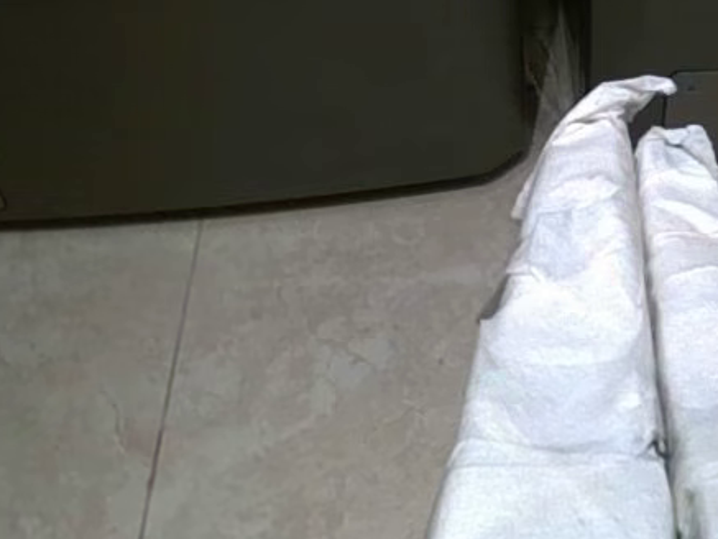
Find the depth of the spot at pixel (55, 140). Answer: about 975 mm
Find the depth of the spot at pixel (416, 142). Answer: about 972 mm
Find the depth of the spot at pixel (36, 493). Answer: about 940 mm
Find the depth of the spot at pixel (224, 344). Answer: about 987 mm
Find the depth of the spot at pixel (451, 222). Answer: about 1015 mm
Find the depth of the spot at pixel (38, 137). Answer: about 972 mm
